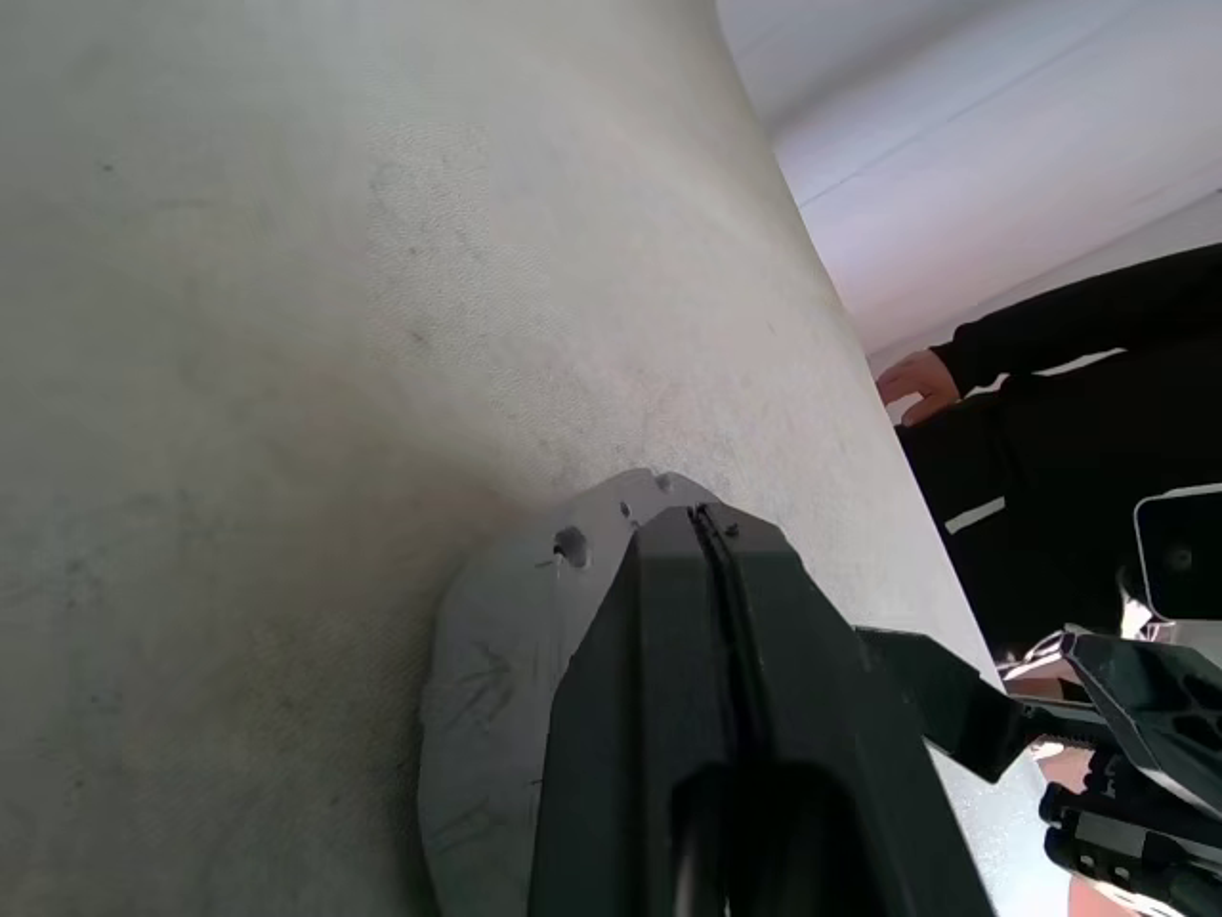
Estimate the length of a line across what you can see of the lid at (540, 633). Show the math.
True size ≈ 6.3 cm
Endpoints: (430, 871), (613, 478)
Size in the image = √((613 − 430)² + (871 − 478)²) = 434 px
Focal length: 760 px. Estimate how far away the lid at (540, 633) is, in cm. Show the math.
Distance = focal length × true size ÷ size in the image = 760 × 6.3 ÷ 434 = 11.0 cm
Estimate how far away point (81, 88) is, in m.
0.11
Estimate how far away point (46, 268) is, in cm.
9.8
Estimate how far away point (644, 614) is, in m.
0.07
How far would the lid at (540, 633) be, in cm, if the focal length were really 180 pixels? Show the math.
Distance = focal length × true size ÷ size in the image = 180 × 6.3 ÷ 434 = 2.6 cm
